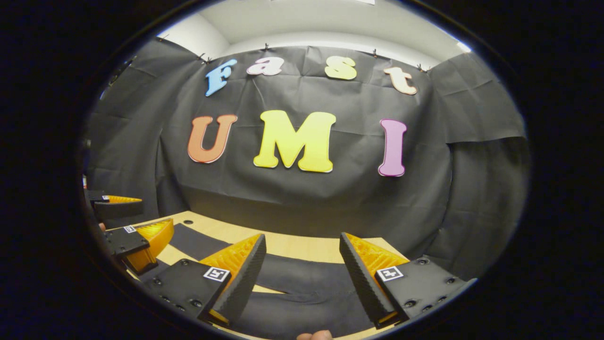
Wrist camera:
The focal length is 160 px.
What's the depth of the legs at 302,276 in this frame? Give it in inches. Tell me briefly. The legs at 302,276 appears at a camera distance of 14.0 inches.
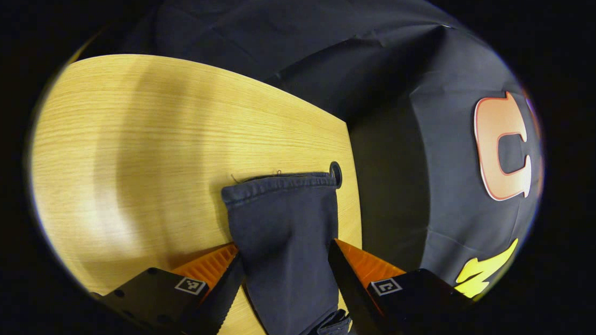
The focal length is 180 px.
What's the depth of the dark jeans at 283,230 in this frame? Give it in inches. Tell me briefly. The dark jeans at 283,230 appears at a camera distance of 6.3 inches.
